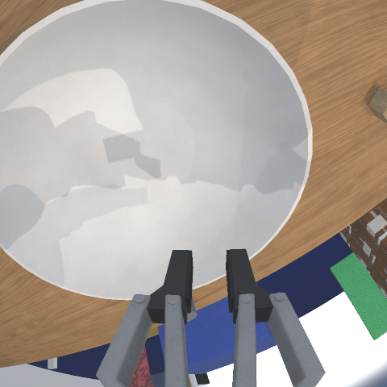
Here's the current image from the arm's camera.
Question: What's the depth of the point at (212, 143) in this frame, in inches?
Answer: 6.5 in

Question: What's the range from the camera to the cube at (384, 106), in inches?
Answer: 6.2 in

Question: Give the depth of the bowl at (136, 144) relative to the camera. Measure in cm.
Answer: 15.5 cm

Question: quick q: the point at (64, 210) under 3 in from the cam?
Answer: no

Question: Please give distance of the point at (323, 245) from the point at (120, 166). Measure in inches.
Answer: 93.8 in

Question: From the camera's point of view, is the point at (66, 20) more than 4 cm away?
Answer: yes

